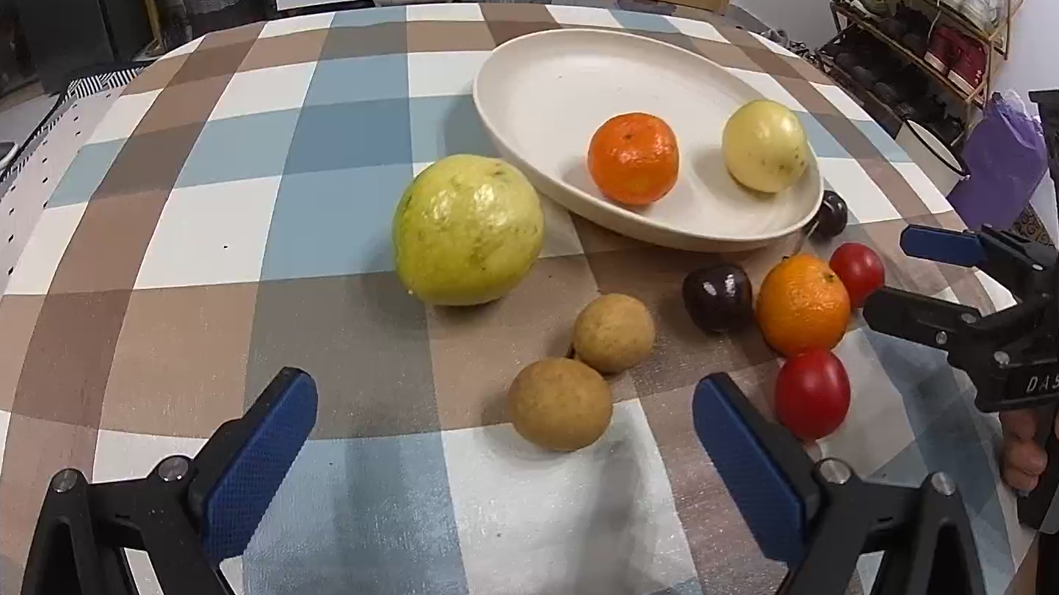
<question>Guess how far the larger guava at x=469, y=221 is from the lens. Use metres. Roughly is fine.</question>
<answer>0.13 metres</answer>
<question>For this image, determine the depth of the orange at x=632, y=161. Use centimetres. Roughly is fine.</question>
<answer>18 centimetres</answer>
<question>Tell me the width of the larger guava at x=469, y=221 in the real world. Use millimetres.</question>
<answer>47 millimetres</answer>
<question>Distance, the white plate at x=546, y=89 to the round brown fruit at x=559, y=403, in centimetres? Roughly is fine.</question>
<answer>20 centimetres</answer>
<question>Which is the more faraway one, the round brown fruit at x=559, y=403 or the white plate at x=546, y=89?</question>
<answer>the white plate</answer>
